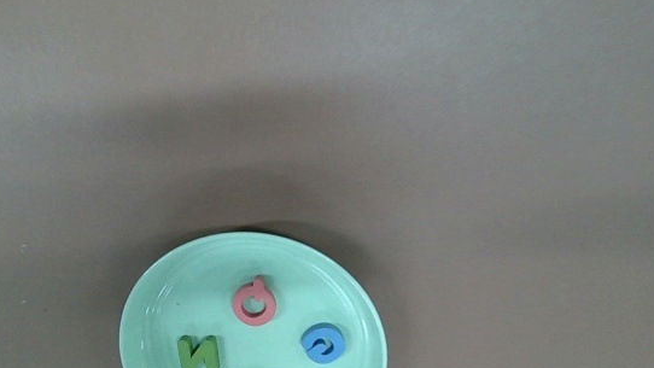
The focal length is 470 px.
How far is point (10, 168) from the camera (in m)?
0.34
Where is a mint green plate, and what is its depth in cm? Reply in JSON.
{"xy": [182, 296], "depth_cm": 35.6}
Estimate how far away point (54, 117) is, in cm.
32.3
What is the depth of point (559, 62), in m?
0.28
